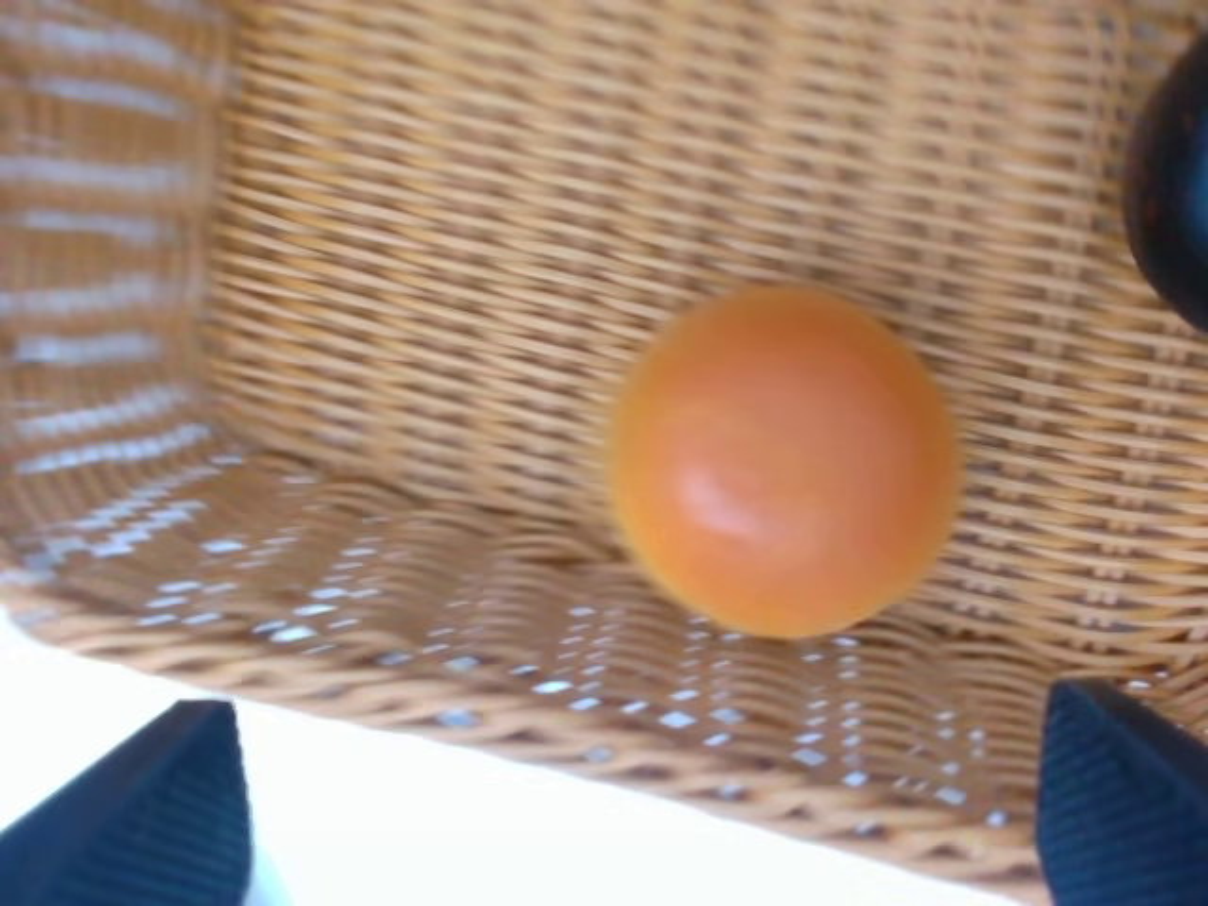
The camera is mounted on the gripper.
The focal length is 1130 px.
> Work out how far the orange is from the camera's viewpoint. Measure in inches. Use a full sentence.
The camera sees the orange at a depth of 8.4 in.
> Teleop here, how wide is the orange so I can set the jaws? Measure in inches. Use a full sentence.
The real width of the orange is roughly 2.7 in.
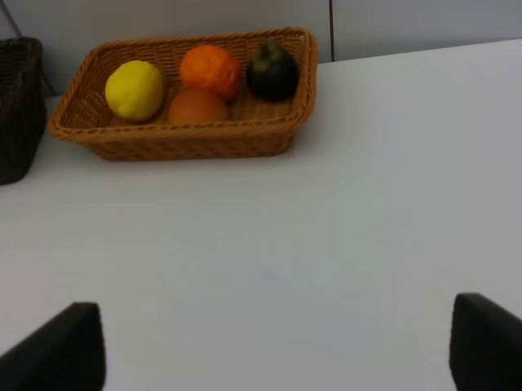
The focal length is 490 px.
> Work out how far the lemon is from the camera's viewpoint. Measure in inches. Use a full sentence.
The camera sees the lemon at a depth of 23.3 in.
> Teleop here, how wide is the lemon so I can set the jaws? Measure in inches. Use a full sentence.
The real width of the lemon is roughly 2.7 in.
